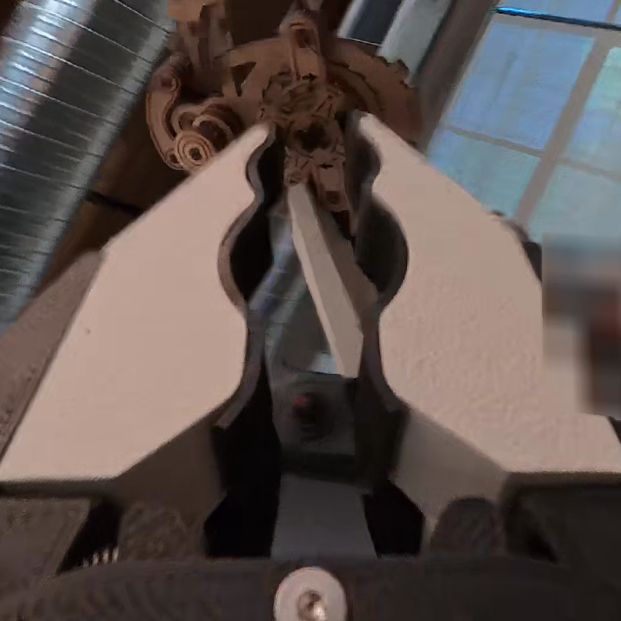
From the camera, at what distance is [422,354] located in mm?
80

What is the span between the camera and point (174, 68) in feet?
0.505

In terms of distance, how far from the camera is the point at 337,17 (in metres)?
3.391

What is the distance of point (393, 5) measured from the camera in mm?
2677

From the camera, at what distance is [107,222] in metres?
2.989

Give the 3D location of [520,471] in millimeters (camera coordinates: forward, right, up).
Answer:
(69, 22, -15)

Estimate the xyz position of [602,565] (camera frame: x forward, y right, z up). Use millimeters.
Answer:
(62, 27, -22)

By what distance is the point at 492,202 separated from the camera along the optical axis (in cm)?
325.3

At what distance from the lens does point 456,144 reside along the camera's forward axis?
3427 mm

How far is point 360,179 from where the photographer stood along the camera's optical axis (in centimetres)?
11.7

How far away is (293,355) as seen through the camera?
11.449 feet
